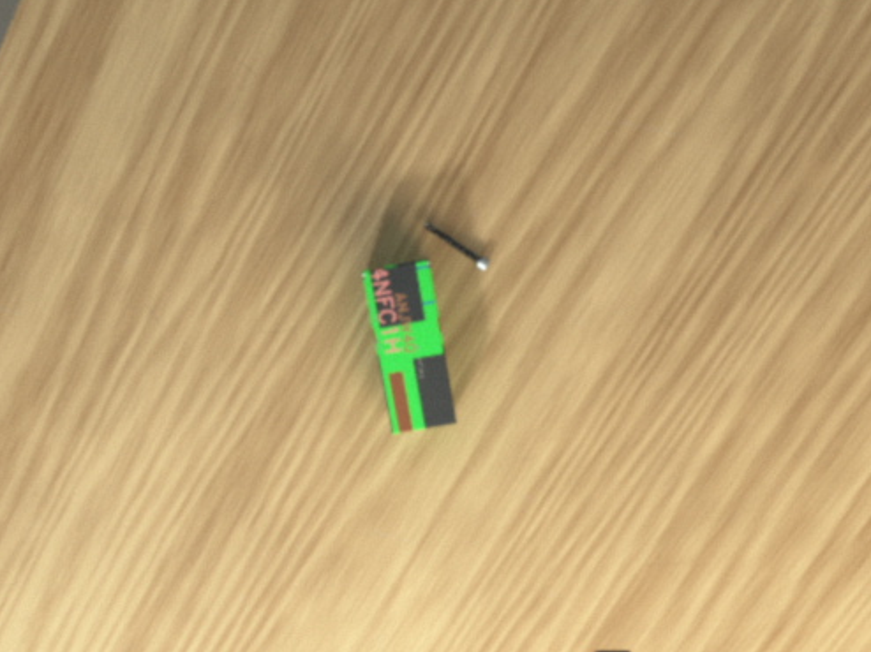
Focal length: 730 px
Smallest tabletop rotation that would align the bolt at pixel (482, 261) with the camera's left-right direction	34°
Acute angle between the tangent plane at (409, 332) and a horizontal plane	0°
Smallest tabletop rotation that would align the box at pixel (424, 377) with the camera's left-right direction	80°
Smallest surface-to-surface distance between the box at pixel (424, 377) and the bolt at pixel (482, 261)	0.009 m
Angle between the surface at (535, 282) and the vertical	90°
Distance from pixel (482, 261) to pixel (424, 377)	0.058 m
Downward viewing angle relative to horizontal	84°
